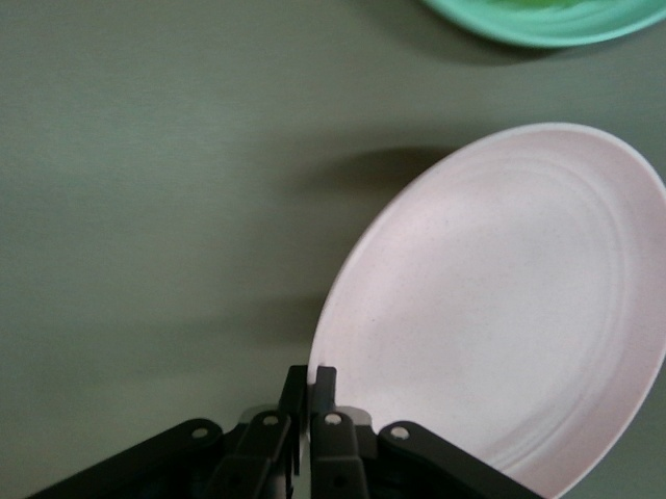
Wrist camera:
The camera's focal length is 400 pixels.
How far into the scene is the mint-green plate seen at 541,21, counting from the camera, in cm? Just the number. 18
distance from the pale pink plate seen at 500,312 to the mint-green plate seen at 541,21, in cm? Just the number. 13
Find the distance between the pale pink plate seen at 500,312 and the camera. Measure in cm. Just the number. 19
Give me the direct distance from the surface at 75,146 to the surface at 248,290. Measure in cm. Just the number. 11
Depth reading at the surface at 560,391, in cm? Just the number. 20
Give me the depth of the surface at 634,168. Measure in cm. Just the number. 16
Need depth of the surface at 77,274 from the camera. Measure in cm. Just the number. 20
